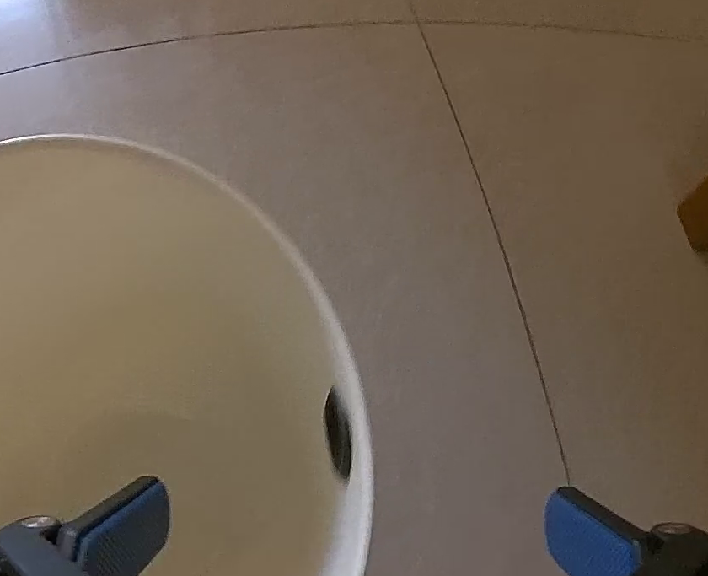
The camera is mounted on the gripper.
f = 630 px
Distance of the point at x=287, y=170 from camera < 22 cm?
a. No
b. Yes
a. No
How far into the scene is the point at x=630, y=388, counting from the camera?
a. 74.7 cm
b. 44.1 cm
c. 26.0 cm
b. 44.1 cm
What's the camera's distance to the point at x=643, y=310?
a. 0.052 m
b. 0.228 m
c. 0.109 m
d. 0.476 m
d. 0.476 m
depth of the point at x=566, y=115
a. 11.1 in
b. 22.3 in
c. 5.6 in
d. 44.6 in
b. 22.3 in
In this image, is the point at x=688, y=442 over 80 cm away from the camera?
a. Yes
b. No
b. No
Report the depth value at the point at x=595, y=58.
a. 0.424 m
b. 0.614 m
b. 0.614 m
